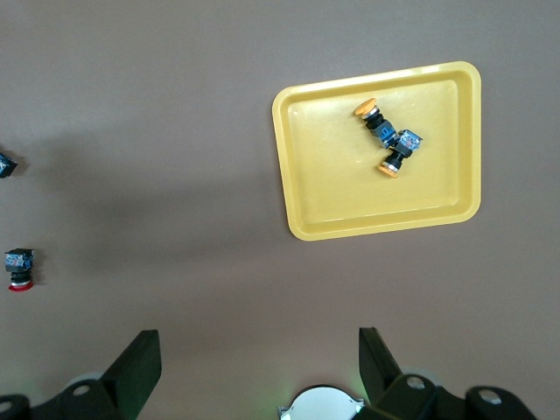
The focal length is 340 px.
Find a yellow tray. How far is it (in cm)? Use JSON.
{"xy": [337, 196], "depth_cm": 61.0}
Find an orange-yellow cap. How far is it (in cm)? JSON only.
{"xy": [368, 105], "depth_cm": 53.2}
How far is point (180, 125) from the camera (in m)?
0.59
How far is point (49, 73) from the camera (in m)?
0.57
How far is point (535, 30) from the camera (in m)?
0.53
